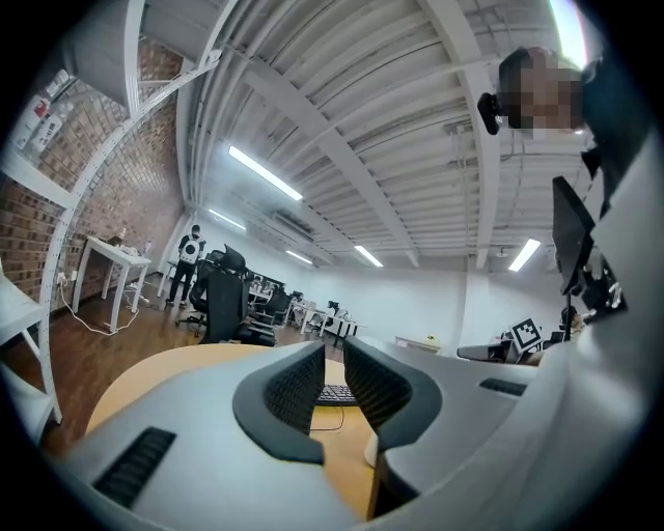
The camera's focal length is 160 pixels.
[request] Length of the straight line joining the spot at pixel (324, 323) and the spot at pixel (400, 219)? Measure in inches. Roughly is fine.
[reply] Approximately 131 inches.
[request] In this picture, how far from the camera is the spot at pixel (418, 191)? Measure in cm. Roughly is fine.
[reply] The spot at pixel (418, 191) sits about 203 centimeters away.
